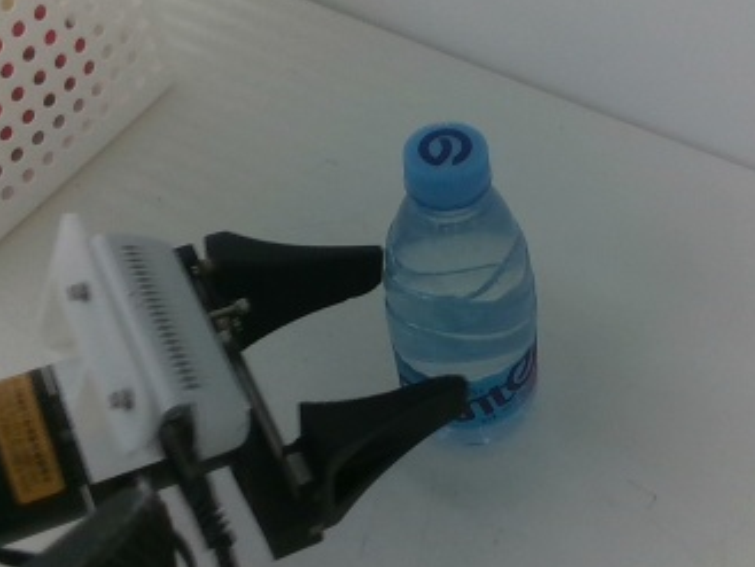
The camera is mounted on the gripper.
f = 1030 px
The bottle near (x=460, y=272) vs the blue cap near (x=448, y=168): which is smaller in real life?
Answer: The blue cap
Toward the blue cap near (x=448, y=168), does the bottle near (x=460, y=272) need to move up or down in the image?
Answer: Up
